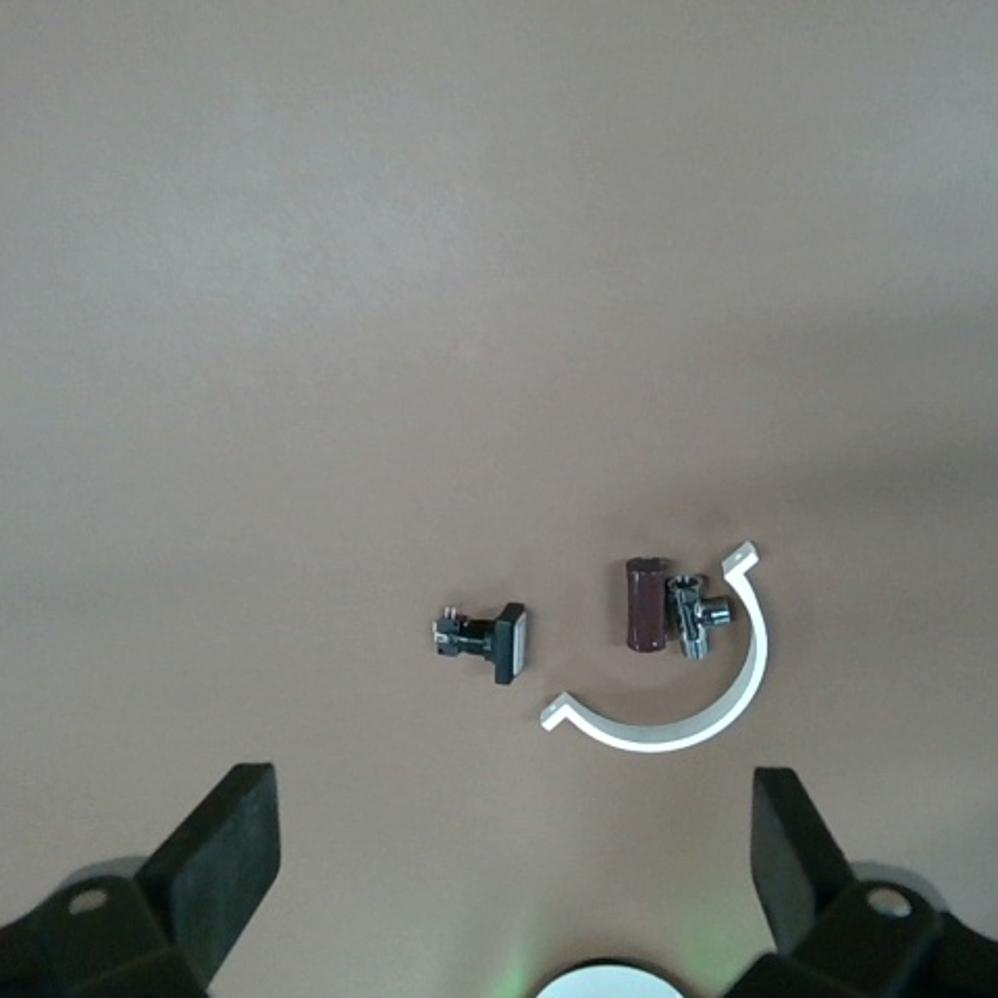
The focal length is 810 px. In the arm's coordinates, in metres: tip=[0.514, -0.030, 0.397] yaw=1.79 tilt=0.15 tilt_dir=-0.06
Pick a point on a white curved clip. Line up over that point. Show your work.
White curved clip: at (710, 722)
Spot straight below the gripper: (575, 461)
Gap right in the image ≈ 0.094 m
Gap up in the image ≈ -0.192 m
Image right, in the arm's axes = (cos(yaw), sin(yaw)) = (cos(1.79), sin(1.79)) = (-0.217, 0.976)
Image up, in the arm's axes = (-sin(yaw), cos(yaw)) = (-0.976, -0.217)
Move = gap right × image right + gap up × image up = 0.094 × (-0.217, 0.976) + (-0.192) × (-0.976, -0.217) = (0.167, 0.133) m
Goal = tip + move = (0.514, -0.030) + (0.167, 0.133) = (0.681, 0.103) m
Length of the move = √(0.167² + 0.133²) = 0.213 m
Lined up before moving (within 0.02 m)? 0.213 ≥ 0.02, so no
